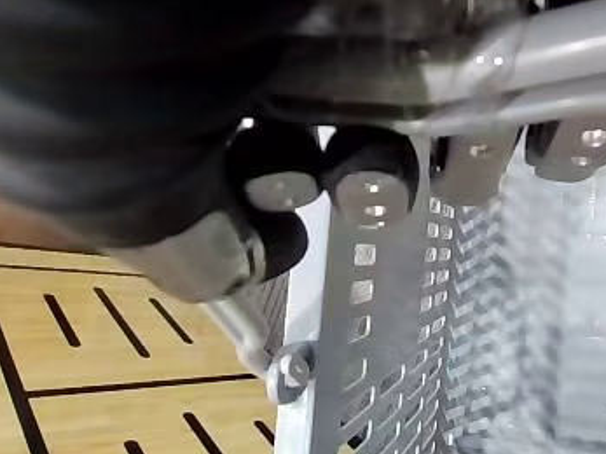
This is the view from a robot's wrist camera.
which one closer to camera, pixel (194,114) or pixel (517,439)?
pixel (194,114)

Could you estimate how far pixel (400,383) is from the camera, in inches?
9.9

Along the viewing direction, how far away is pixel (385,386), in inches?
9.3

How much distance separates the camera from pixel (123,255), in inches?
3.4

Tell me the distance from the viewpoint to pixel (11,44). Report lengths in inches.
2.0

Report the depth value at pixel (374,109). Report lengths in inches.
2.9

